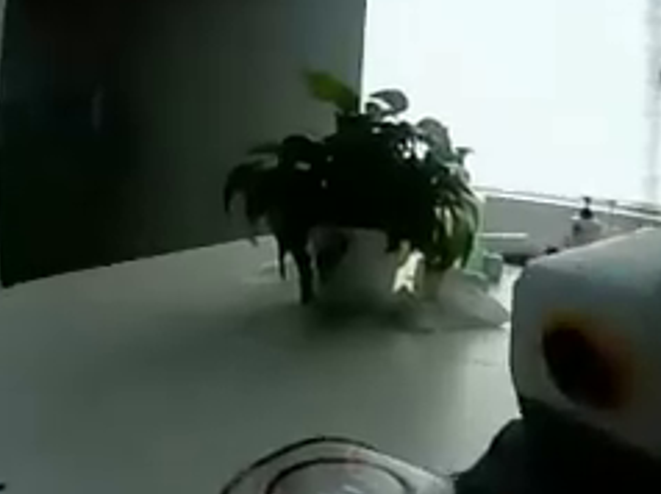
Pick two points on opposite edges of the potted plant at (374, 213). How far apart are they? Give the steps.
Real size ≈ 31.6 cm
Edges: (281, 141), (445, 269)
Apparent size = sqrt((445 - 281)^2 + (269 - 141)^2) = 208 px
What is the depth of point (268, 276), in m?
1.103
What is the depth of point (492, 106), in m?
2.170
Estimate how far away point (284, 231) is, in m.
0.811
